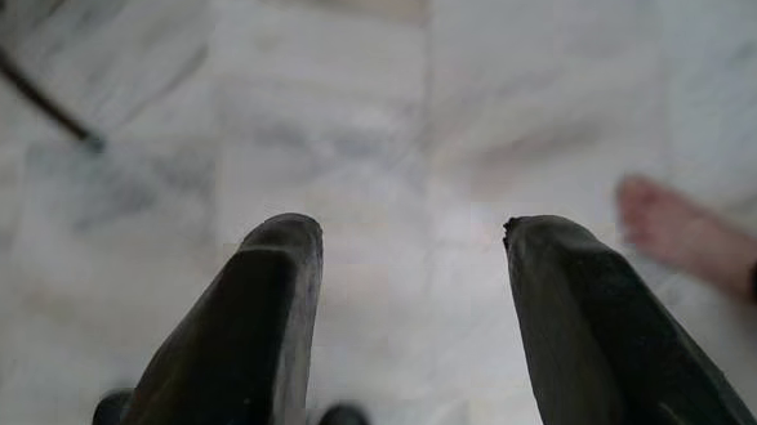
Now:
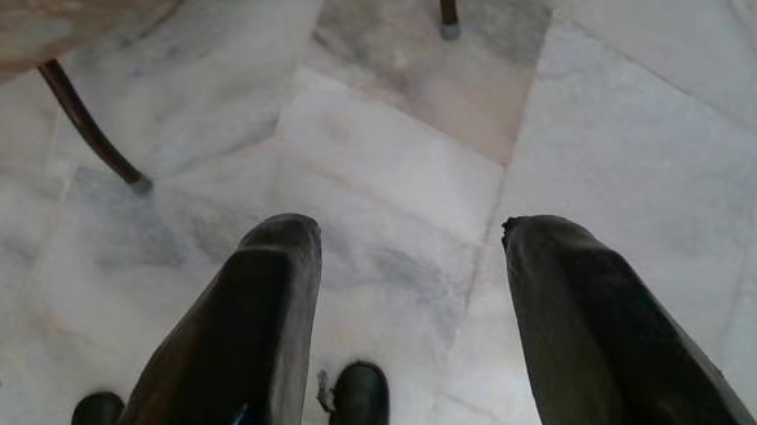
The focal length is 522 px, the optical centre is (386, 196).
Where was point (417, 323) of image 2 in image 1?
[388, 188]
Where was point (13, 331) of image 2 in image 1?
[10, 313]
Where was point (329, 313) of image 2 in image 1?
[305, 204]
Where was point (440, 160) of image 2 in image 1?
[365, 39]
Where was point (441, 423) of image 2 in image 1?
[437, 268]
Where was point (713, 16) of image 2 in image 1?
out of view
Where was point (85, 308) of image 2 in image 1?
[74, 270]
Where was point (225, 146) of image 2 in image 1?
[163, 85]
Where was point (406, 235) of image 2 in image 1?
[355, 113]
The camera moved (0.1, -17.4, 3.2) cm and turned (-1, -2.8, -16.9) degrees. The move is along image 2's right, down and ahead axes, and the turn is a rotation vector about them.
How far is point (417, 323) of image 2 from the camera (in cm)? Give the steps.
Match in image 1: (388, 188)
Lens distortion: small
Without the rotation = (388, 188) rotated by (1, 2.8, 16.9) degrees = (417, 184)
Parallax in y = 184 - 323 = -139 px
Pixels from centre = 184 - 196 = -12 px
Depth = (focal length × move down - pixels from centre × move ahead) / parallax = (522 × (-17.4) - (-12) × 3.2) / (-139) = (-9082.8 - (-38.4)) / (-139) = -9044.4 / (-139) = 65.1 cm
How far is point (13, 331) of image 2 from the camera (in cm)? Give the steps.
Match in image 1: (10, 313)
Lens distortion: small
Without the rotation = (10, 313) rotated by (1, 2.8, 16.9) degrees = (32, 193)
Parallax in y = 193 - 331 = -138 px
Pixels from centre = 193 - 196 = -3 px
Depth = (focal length × move down - pixels from centre × move ahead) / parallax = (522 × (-17.4) - (-3) × 3.2) / (-138) = (-9082.8 - (-9.6)) / (-138) = -9073.2 / (-138) = 65.7 cm
